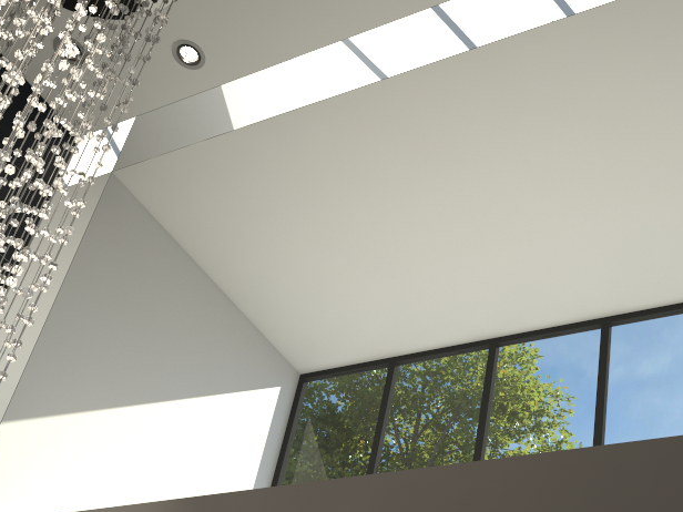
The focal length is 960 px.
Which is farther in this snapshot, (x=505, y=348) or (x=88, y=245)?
(x=505, y=348)

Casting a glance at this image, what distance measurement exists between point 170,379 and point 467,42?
2.98 meters

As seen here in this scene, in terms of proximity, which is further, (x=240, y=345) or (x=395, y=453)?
(x=240, y=345)

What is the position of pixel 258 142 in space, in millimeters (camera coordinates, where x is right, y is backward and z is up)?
(-498, -6253, 671)

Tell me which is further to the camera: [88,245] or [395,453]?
[395,453]

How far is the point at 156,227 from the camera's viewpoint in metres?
6.96

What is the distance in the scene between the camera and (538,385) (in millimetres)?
6666

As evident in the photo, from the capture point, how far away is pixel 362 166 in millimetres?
6214

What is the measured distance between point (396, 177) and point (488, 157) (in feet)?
2.01

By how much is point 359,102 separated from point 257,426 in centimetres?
275

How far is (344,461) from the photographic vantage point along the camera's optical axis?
7.13m

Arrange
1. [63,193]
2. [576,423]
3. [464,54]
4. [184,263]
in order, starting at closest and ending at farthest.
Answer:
1. [63,193]
2. [464,54]
3. [576,423]
4. [184,263]

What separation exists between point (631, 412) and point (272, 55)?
3.10m

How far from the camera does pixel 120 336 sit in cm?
638

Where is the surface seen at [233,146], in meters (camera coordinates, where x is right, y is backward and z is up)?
(-0.66, -6.32, 0.65)

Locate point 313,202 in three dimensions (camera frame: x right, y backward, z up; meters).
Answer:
(-0.18, -6.53, 0.33)

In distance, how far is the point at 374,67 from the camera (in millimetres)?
5660

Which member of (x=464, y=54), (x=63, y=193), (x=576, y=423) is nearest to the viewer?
(x=63, y=193)

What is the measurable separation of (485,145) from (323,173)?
107 cm

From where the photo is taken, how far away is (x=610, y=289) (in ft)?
21.4

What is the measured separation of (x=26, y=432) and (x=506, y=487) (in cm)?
323

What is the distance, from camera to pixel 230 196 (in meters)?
6.66

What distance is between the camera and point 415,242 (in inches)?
260
